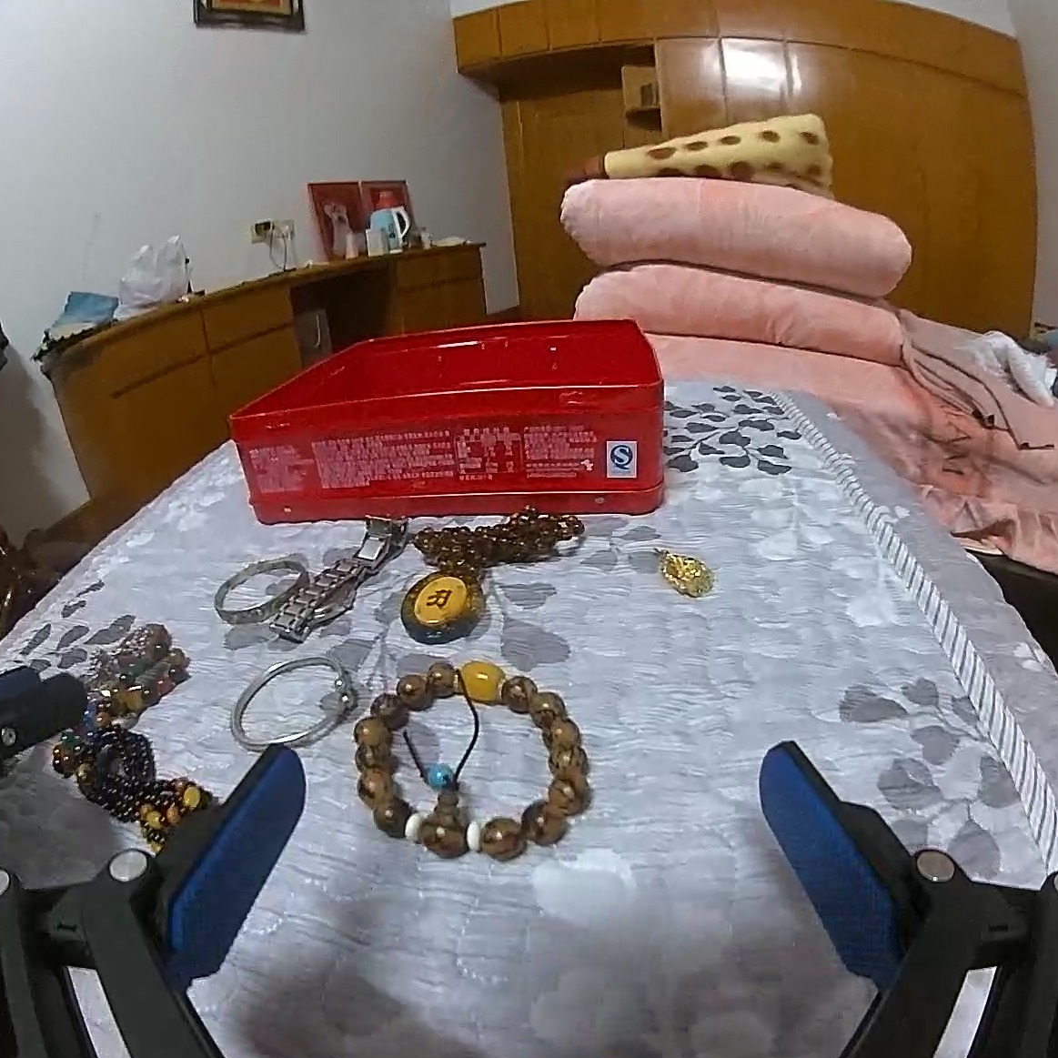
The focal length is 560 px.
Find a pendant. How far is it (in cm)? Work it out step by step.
Location: (442, 605)
Edge pixels: (406, 628), (479, 586)
Size in the image = sqrt((479 - 406)**2 + (628 - 586)**2) = 84 px
True size ~ 3.5 cm
Depth = focal length * true size / size in the image = 560 * 3.5 / 84 = 23.3 cm
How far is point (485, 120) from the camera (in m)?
2.875
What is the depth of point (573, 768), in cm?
15.1
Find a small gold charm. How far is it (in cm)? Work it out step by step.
Location: (690, 577)
Edge pixels: (659, 567), (713, 584)
Size in the image = sqrt((713 - 659)**2 + (584 - 567)**2) = 57 px
True size ~ 2.5 cm
Depth = focal length * true size / size in the image = 560 * 2.5 / 57 = 24.6 cm
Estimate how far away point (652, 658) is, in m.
0.198
